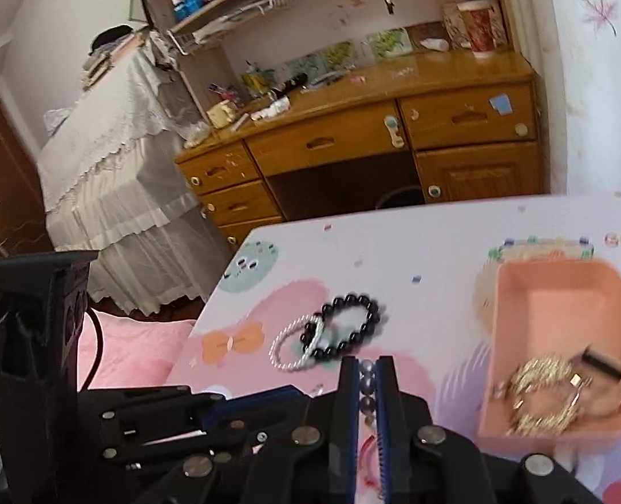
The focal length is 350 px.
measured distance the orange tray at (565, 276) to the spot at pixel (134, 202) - 1457 mm.
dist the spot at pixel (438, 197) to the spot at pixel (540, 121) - 365 mm.
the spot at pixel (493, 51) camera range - 772 mm.
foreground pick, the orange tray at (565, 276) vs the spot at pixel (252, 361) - The orange tray at (565, 276).
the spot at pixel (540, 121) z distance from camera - 693 mm.
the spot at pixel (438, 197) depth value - 941 mm.
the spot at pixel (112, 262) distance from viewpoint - 1685 mm.
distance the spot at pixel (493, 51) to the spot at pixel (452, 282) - 807 mm.
